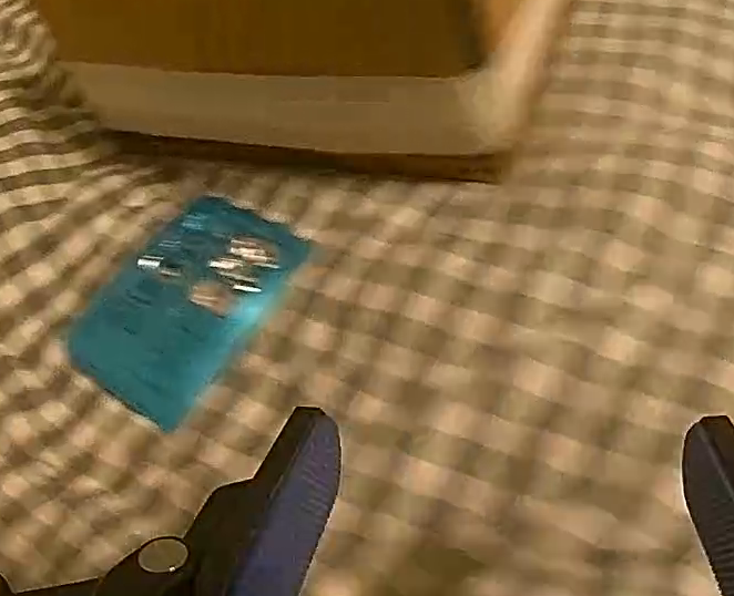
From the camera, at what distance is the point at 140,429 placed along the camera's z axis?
0.795 ft

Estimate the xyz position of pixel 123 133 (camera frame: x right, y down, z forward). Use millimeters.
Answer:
(-130, -82, 335)

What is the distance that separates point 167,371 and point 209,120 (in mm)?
112

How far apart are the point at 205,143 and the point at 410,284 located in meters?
0.133

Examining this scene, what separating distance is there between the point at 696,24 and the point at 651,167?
0.102 metres

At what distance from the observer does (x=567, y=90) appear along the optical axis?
0.281m

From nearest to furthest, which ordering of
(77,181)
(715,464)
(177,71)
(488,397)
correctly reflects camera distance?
(715,464)
(488,397)
(177,71)
(77,181)

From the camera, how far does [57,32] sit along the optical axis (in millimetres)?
278

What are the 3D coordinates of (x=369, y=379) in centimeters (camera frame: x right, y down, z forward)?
(0.1, 2.7, 22.8)

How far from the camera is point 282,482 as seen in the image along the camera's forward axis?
97 mm

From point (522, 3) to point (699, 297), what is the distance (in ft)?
0.431

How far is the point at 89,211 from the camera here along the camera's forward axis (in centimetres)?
30.0

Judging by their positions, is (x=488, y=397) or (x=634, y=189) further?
(x=634, y=189)

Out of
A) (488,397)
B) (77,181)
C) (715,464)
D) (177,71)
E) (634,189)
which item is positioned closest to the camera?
(715,464)

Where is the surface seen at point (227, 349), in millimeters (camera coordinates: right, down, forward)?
(-53, 20, 254)

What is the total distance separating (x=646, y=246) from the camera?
0.722 ft

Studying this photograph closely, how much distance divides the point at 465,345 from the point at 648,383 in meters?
0.061

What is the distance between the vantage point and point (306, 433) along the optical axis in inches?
4.32

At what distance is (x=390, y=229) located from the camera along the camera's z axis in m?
0.266

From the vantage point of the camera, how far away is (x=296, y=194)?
11.52 inches

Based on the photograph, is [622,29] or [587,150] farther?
[622,29]

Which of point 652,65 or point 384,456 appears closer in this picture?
point 384,456

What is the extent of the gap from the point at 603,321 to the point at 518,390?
0.118ft
